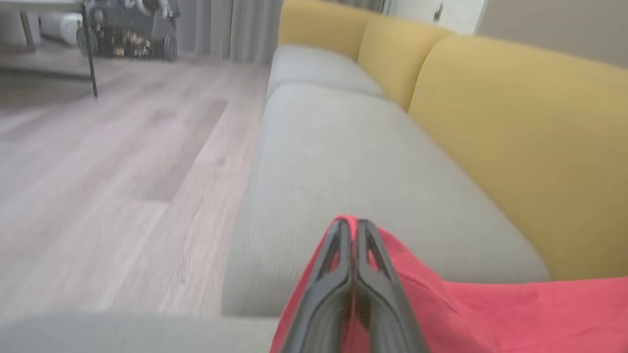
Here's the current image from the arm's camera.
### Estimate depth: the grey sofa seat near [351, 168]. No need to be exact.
approx. 70 cm

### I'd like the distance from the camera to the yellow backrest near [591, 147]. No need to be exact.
approx. 54 cm

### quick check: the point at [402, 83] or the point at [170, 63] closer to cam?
the point at [402, 83]

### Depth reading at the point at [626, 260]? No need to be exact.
approx. 46 cm

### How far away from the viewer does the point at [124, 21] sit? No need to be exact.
approx. 278 cm

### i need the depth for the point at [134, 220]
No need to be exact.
approx. 102 cm

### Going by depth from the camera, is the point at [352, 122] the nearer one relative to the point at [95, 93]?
yes

